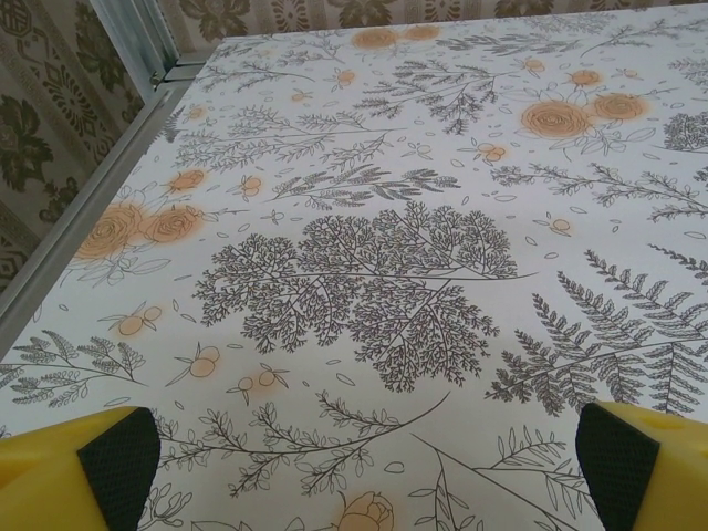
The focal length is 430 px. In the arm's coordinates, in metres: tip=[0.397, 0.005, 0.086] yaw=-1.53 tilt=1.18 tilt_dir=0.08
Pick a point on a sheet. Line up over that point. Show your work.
Sheet: at (394, 246)
Where the gripper would land: (387, 504)
Error right in the image ≈ 0.010 m
Error up in the image ≈ 0.117 m
Image right, in the arm's axes = (cos(yaw), sin(yaw)) = (cos(-1.53), sin(-1.53)) = (0.041, -0.999)
Image up, in the arm's axes = (-sin(yaw), cos(yaw)) = (0.999, 0.041)
Move = error right × image right + error up × image up = 0.010 × (0.041, -0.999) + 0.117 × (0.999, 0.041) = (0.117, -0.005) m
Target = tip + move = (0.397, 0.005) + (0.117, -0.005) = (0.514, 0.000) m
Length of the move = √(0.117² + (-0.005)²) = 0.117 m
Lined up before moving (within 0.02 m)? 0.117 ≥ 0.02, so no
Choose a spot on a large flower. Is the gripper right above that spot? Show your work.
Large flower: at (549, 118)
Where the gripper would land: (387, 504)
Error right in the image ≈ 0.114 m
Error up in the image ≈ 0.213 m
Image right, in the arm's axes = (cos(yaw), sin(yaw)) = (cos(-1.53), sin(-1.53)) = (0.041, -0.999)
Image up, in the arm's axes = (-sin(yaw), cos(yaw)) = (0.999, 0.041)
Move = error right × image right + error up × image up = 0.114 × (0.041, -0.999) + 0.213 × (0.999, 0.041) = (0.217, -0.105) m
Target = tip + move = (0.397, 0.005) + (0.217, -0.105) = (0.614, -0.100) m
Length of the move = √(0.217² + (-0.105)²) = 0.241 m
Lined up (within 0.02 m)? 0.241 ≥ 0.02, so no
